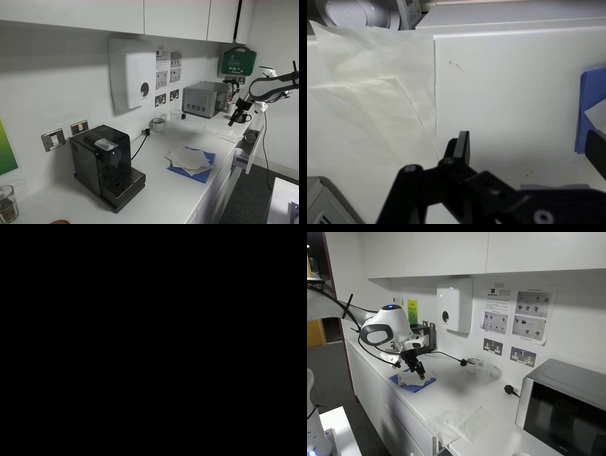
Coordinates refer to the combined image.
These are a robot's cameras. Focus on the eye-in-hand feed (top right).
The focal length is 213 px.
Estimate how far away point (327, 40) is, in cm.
28.5
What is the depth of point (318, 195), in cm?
43.3
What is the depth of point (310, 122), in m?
0.37
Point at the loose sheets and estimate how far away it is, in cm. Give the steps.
Pixel: (378, 103)
Opposite edges: (312, 93), (434, 94)
Size in pixels = √((434 − 312)² + (94 − 93)²) = 122 px
True size ≈ 19.2 cm
Distance from the camera = focal length × true size ÷ size in pixels = 213 × 19.2 ÷ 122 = 33.5 cm
